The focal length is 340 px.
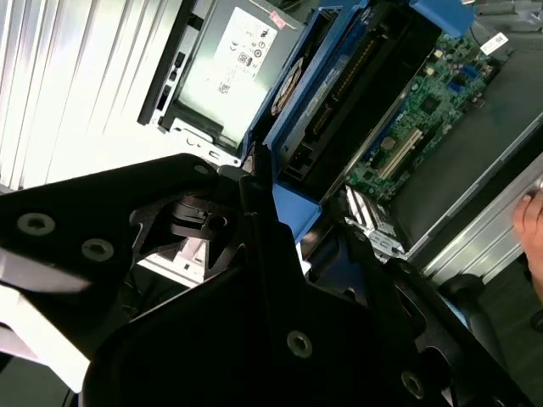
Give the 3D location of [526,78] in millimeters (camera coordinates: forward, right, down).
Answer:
(383, 296, -143)

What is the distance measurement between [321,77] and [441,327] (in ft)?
0.33

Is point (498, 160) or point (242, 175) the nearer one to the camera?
point (242, 175)

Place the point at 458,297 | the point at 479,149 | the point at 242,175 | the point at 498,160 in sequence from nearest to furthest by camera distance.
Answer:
the point at 242,175 → the point at 498,160 → the point at 479,149 → the point at 458,297

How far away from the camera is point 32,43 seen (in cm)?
46.5

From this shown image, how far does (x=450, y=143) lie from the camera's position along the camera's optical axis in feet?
1.48

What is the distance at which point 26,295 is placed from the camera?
63 mm

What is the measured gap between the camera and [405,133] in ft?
1.56

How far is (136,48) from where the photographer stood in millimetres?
460

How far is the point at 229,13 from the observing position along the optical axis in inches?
11.59

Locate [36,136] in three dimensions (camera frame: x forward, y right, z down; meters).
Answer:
(0.531, -0.375, -0.104)

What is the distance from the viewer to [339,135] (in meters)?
0.13

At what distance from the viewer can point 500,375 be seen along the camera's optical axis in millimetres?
89

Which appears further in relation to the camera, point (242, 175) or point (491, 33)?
point (491, 33)

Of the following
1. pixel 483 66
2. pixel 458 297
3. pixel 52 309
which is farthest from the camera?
pixel 458 297

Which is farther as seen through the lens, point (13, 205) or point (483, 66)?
point (483, 66)

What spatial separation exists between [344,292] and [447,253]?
22.48 inches

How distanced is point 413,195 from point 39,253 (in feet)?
1.55

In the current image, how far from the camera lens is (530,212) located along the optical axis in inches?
20.37

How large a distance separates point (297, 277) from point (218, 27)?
28.5cm

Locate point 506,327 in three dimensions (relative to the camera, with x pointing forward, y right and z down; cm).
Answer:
(177.5, 126.6, 67.4)

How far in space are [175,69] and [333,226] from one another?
25.1 cm

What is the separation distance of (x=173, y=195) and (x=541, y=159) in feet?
1.97
